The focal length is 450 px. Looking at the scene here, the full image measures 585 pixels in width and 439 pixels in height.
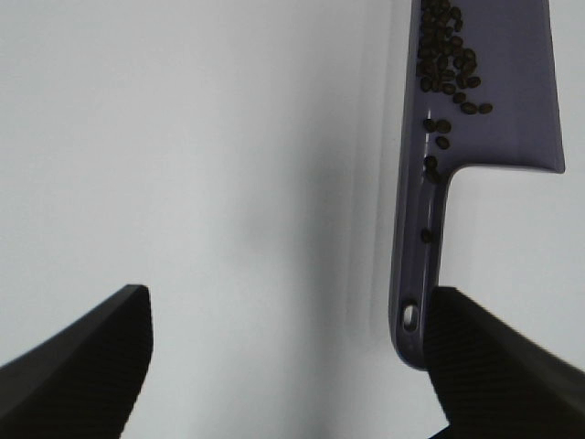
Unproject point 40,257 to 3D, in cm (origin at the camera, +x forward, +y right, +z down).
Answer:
(33.1, -18.2, 4.2)

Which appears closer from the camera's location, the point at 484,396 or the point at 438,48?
the point at 484,396

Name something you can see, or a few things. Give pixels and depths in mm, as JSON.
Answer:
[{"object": "pan", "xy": [516, 101], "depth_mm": 329}, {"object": "beans", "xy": [447, 55], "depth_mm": 327}]

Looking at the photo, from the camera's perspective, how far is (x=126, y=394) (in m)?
0.104

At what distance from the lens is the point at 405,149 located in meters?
0.331

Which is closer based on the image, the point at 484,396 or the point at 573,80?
the point at 484,396

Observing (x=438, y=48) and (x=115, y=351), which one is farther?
(x=438, y=48)

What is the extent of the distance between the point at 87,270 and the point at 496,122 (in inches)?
12.47

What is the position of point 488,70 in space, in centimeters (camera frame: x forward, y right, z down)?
(32.8, 14.2, -9.3)

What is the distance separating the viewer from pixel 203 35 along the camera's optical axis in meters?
0.326

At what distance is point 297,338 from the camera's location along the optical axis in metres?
0.334

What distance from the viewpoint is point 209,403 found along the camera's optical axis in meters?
0.334

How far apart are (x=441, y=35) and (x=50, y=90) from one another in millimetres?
283

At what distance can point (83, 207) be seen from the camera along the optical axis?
330mm

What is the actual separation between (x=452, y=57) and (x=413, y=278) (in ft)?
0.536

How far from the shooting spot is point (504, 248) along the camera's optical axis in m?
0.333

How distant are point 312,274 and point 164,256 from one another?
0.110 metres

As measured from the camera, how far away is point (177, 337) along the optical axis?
33.3 centimetres
